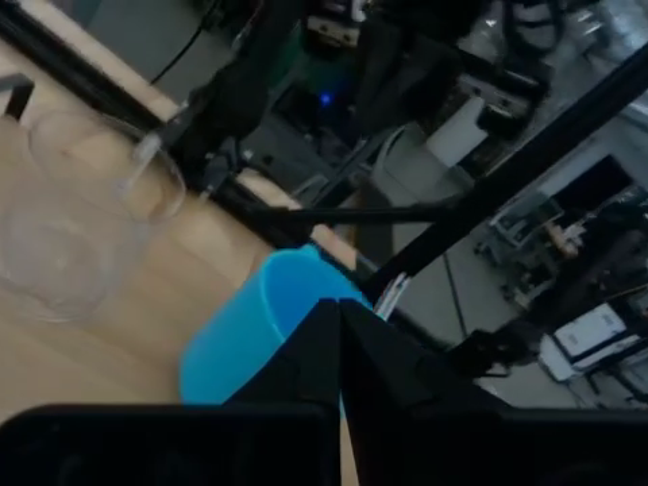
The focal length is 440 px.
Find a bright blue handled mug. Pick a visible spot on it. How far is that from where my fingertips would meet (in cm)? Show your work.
Where the fingertips would meet: at (340, 324), depth ≈ 11.0 cm
Bright blue handled mug: at (230, 351), depth ≈ 21.4 cm
Forward = object depth − fingertip depth = 21.4 − 11.0 = 10.4 cm
Right of the fingertips ≈ -4.4 cm
Down from the fingertips ≈ 3.2 cm
Total distance = √(forward² + right² + down²) = √(10.4² + (-4.4)² + 3.2²) = 11.7 cm
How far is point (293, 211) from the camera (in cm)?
68.6
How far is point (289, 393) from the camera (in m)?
0.061
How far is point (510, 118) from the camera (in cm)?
29.9
